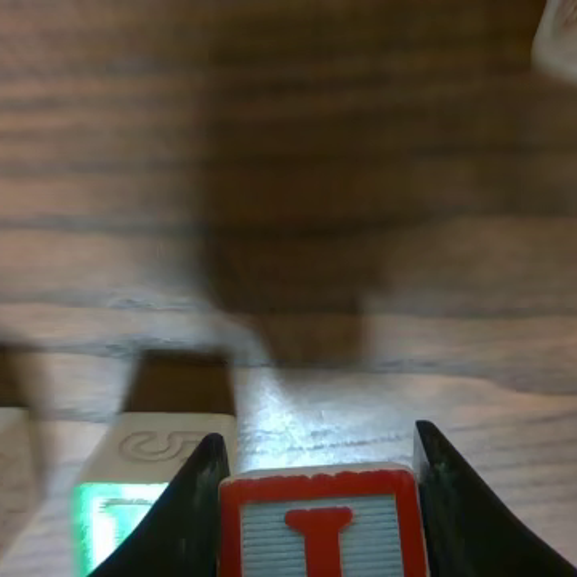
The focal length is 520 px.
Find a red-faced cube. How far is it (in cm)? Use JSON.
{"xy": [322, 521], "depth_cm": 7.4}
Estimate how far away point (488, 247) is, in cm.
12.4
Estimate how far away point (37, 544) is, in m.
0.136
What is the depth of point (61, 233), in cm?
11.9
